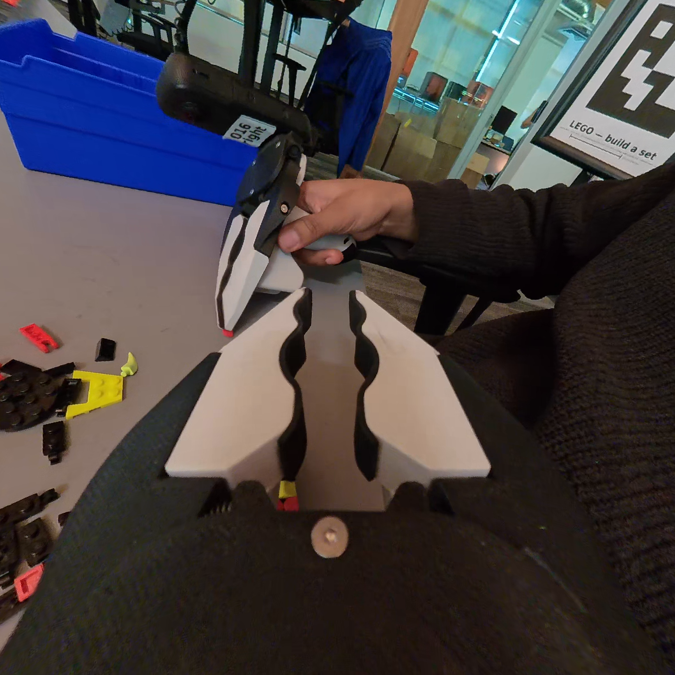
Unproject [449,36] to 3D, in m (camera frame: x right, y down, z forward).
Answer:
(1.594, -4.319, 4.313)

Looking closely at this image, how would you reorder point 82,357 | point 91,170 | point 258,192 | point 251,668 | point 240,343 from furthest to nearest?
point 91,170
point 258,192
point 82,357
point 240,343
point 251,668

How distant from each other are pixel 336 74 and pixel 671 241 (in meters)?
2.202

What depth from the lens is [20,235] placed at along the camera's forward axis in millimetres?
244

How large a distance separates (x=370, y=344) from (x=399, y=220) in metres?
0.259

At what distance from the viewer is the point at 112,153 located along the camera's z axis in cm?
31.6

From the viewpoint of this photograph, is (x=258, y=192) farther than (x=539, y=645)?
Yes

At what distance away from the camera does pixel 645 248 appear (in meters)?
0.222

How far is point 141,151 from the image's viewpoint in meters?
0.322

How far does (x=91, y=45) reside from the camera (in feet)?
1.249

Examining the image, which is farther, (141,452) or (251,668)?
(141,452)

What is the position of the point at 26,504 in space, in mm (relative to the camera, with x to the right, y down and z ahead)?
(-132, 71, 136)

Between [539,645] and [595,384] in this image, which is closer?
[539,645]

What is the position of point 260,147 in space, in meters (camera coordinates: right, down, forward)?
(-0.067, -0.166, 0.267)

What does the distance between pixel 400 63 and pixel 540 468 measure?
291.8cm

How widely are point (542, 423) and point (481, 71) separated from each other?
5.956 meters

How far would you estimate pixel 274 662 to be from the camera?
40 millimetres

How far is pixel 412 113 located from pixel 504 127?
1207 millimetres

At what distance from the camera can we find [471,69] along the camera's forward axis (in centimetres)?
445.6

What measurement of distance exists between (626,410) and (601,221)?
23.3cm

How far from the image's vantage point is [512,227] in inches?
13.53

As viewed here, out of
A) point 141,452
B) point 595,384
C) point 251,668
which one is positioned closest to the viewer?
point 251,668

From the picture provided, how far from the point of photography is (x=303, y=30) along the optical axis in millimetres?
4697
